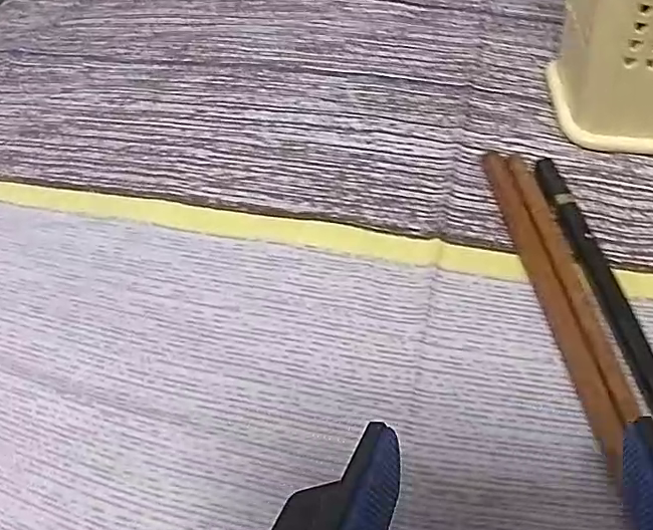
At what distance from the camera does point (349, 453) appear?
14.3 cm
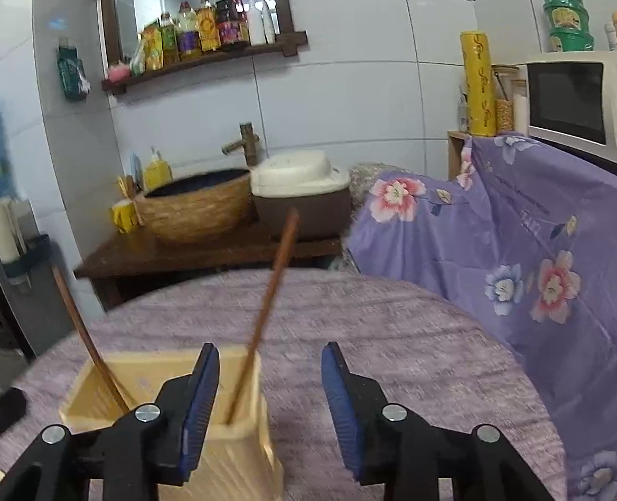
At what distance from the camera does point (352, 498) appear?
23.2 cm
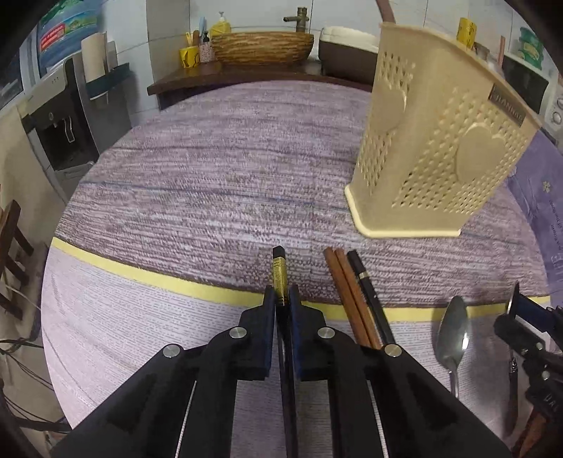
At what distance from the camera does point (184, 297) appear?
13.0 cm
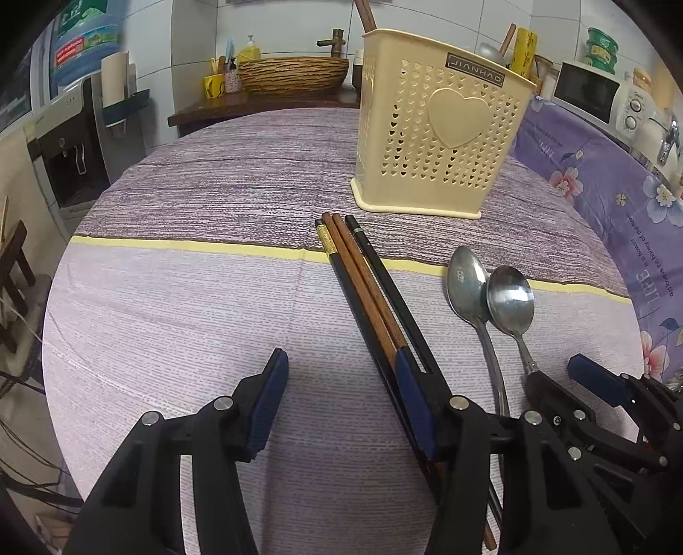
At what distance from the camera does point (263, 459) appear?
9.4 cm
